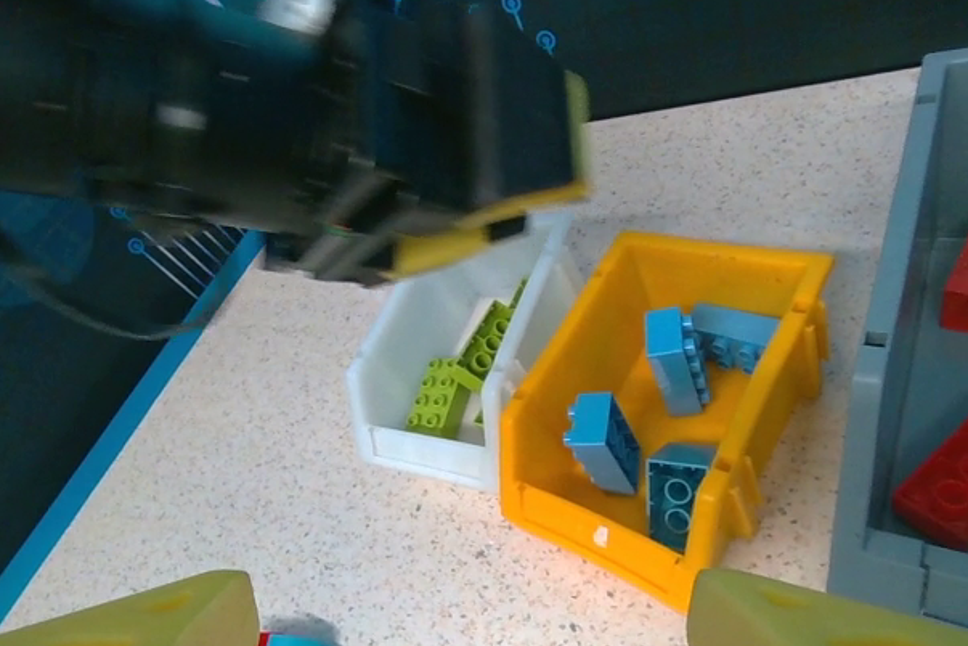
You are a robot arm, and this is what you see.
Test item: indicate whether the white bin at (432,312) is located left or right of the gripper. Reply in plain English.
In the photo, the white bin at (432,312) is found to the left of the gripper.

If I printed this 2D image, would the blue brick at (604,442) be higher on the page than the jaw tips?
Yes.

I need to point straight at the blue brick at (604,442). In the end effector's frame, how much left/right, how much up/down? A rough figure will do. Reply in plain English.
In the tool frame, pointing the fingers straight at the blue brick at (604,442) calls for a shift of 7 cm right and 10 cm down.

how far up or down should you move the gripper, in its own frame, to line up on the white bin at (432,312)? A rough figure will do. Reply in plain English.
For the arm to point straight at the white bin at (432,312), its up/down shift in the gripper's frame is 10 cm down.

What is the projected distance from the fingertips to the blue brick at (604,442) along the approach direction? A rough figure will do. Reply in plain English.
The approach-axis offset between the TCP and the blue brick at (604,442) is 20 cm.

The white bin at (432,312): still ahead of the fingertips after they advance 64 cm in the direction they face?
No.

